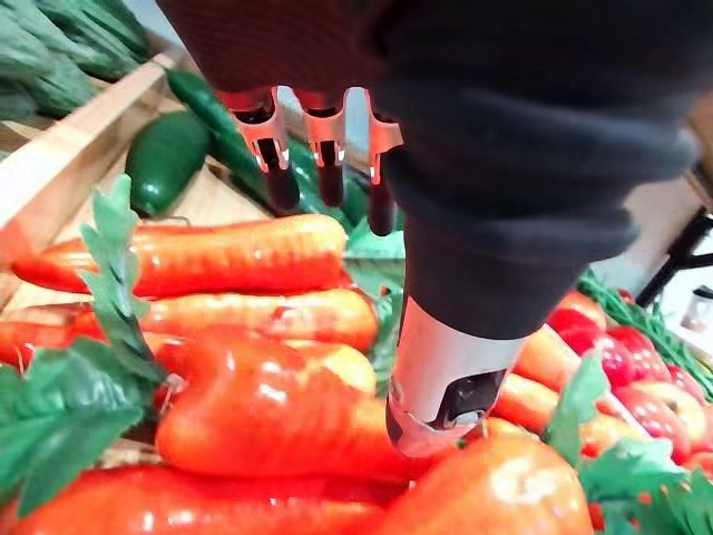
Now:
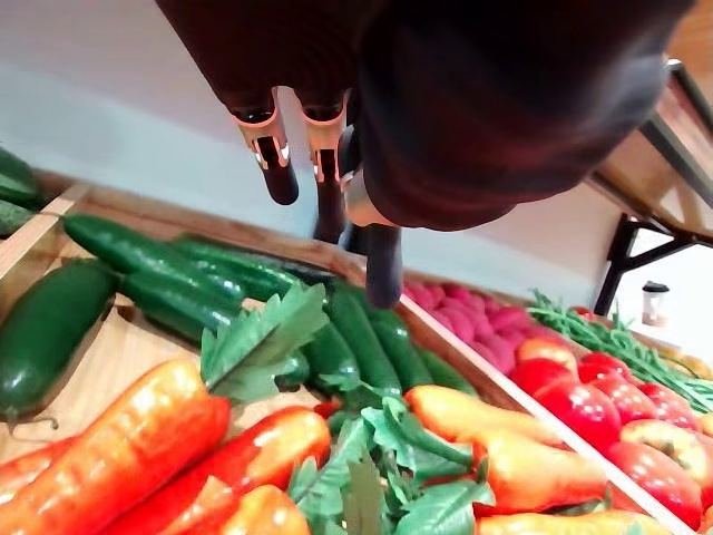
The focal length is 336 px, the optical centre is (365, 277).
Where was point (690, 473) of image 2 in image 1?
[686, 428]
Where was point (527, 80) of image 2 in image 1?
on the gripper
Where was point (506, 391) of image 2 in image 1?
hidden
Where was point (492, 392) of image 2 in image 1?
hidden
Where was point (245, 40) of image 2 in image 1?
on the gripper
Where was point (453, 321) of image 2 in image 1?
hidden
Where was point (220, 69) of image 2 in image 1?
on the gripper
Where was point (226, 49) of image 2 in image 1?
on the gripper
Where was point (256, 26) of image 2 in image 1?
on the gripper
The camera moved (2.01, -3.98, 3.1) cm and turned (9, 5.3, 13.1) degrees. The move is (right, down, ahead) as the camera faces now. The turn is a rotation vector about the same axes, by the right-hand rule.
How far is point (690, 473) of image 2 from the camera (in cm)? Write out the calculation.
In image 1: (686, 428)
Lens distortion: small
Corrected for the turn = (686, 428) rotated by (-9, -5.3, -13.1) degrees = (680, 405)
Parallax in y = 405 − 473 = -68 px
Pixels from centre = 405 − 277 = 128 px
Depth = (focal length × move down − pixels from centre × move ahead) / parallax = (336 × (-3.98) − 128 × 3.1) / (-68) = (-1337.28 − 396.8) / (-68) = -1734.08 / (-68) = 25.5 cm
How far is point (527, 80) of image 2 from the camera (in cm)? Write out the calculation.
In image 1: it moves with the camera, so can't triangulate
Depth ≈ 4.7 cm
